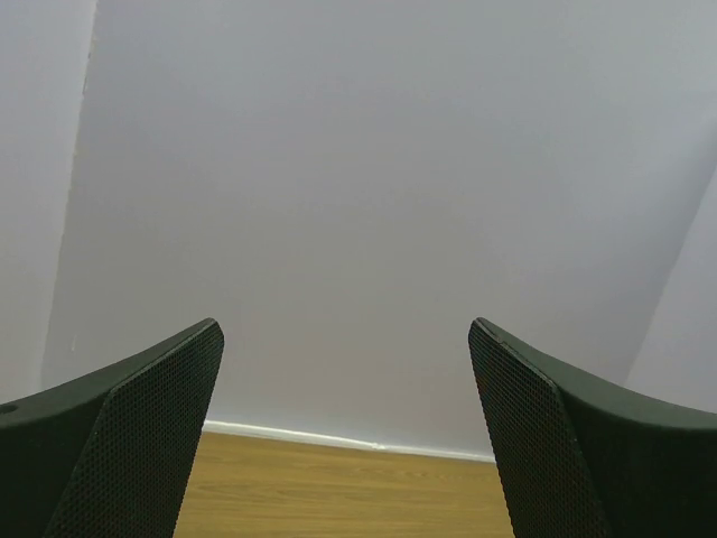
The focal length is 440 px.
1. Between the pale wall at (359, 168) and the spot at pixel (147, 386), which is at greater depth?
the pale wall at (359, 168)
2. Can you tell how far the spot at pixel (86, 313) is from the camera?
approx. 28.8 inches
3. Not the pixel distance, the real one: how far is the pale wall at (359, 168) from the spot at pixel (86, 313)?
approx. 20.7 inches
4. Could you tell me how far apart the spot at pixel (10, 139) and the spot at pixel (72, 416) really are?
approx. 22.1 inches
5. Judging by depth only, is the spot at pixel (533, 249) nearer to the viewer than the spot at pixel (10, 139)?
nope
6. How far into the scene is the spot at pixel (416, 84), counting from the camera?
approx. 29.9 inches
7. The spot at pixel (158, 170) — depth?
approx. 27.7 inches
